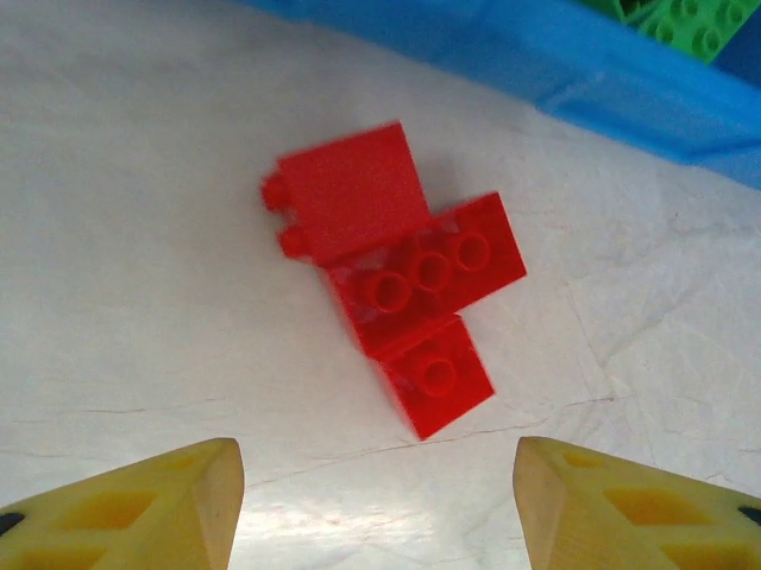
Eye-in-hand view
In the gripper's frame, what's the up/down move from the current aim to the blue tray located at [618, 71]? Reply in plain English.
=> Aligning the fingers with the blue tray located at [618, 71], as seen in the wrist camera, takes a vertical move of 0.070 metres up.
Is the blue tray located at [618, 71] sitting left or right of the fingertips? Reply in plain English.
=> From the hand's current position, the blue tray located at [618, 71] is to the right.
With 0.1 metres more along my pointing direction, would I still be short of the blue tray located at [618, 71]? Return a boolean.
=> False
